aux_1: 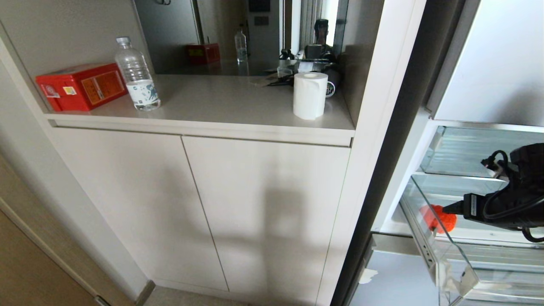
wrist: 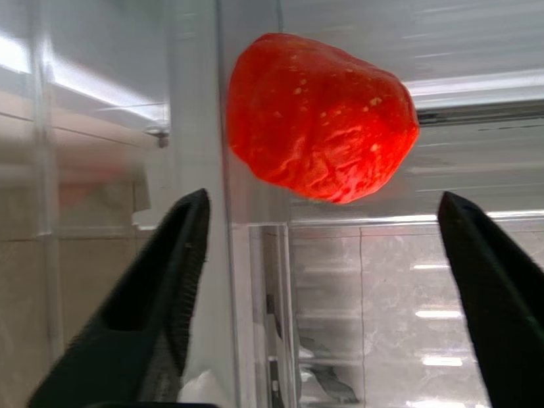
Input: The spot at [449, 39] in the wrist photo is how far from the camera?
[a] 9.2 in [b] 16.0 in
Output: [a]
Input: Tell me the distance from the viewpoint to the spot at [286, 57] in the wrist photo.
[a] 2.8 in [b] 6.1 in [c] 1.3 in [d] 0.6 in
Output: [b]
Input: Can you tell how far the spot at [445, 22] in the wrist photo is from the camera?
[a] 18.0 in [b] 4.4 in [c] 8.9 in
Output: [c]
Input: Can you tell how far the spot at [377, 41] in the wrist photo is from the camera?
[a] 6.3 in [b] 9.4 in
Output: [b]
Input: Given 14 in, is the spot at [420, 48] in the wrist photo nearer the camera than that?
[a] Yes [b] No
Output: [a]
